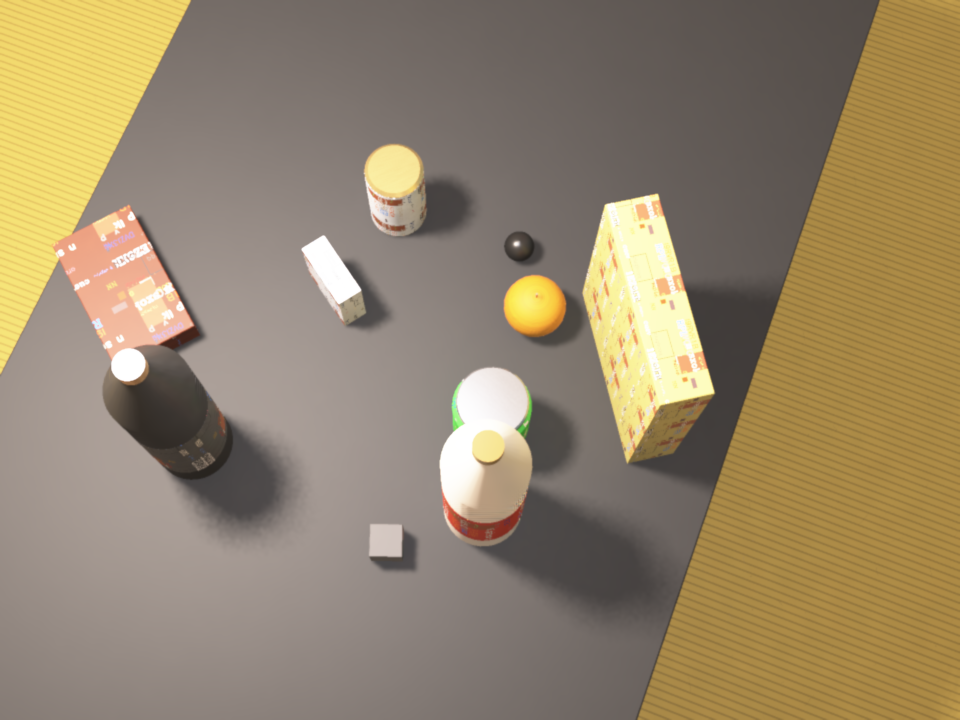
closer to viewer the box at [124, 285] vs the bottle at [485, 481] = the bottle
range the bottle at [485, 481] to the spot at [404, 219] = 42 cm
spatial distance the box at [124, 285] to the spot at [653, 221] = 62 cm
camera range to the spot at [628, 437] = 146 cm
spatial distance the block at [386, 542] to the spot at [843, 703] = 116 cm
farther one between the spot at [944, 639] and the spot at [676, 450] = the spot at [944, 639]
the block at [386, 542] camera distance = 144 cm
